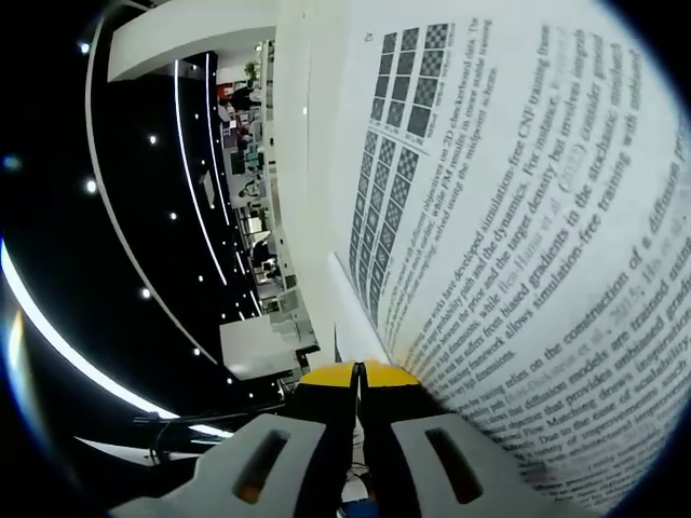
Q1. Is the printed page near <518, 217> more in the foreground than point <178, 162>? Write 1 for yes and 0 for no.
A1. 1

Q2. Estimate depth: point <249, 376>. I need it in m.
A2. It's roughly 4.175 m from the lens.

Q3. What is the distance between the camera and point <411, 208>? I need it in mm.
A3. Looks like 63 mm.

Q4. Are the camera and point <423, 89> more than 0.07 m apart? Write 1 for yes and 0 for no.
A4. 0

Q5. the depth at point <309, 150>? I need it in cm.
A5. Maybe 21.3 cm.

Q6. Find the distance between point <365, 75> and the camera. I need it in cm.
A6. Roughly 6.6 cm.

